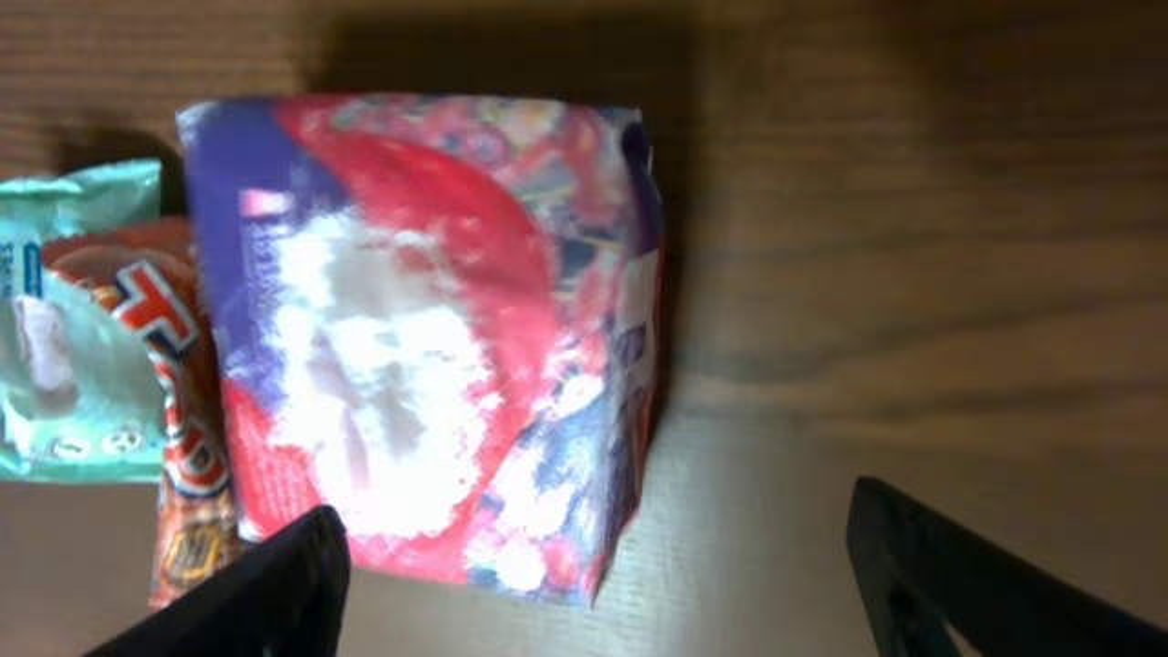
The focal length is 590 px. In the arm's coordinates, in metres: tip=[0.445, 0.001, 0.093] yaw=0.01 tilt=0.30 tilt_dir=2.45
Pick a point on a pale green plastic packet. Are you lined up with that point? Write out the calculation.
Pale green plastic packet: at (83, 395)
Spot straight below the gripper: (626, 424)
Offset right in the picture ≈ -0.197 m
Offset up in the picture ≈ -0.018 m, ignoring height (the point only appears above the landing spot because of the viewpoint)
Picture right, in the arm's axes = (cos(yaw), sin(yaw)) = (cos(0.01), sin(0.01)) = (1.000, 0.010)
Picture up, in the arm's axes = (-sin(yaw), cos(yaw)) = (-0.010, 1.000)
Move = offset right · picture right + offset up · picture up = -0.197 · (1.000, 0.010) + (-0.018) · (-0.010, 1.000) = (-0.197, -0.020) m
New position = tip + move = (0.445, 0.001) + (-0.197, -0.020) = (0.248, -0.019) m
Distance to move = √((-0.197)² + (-0.020)²) = 0.198 m
Lined up (within 0.02 m)? 0.198 ≥ 0.02, so no
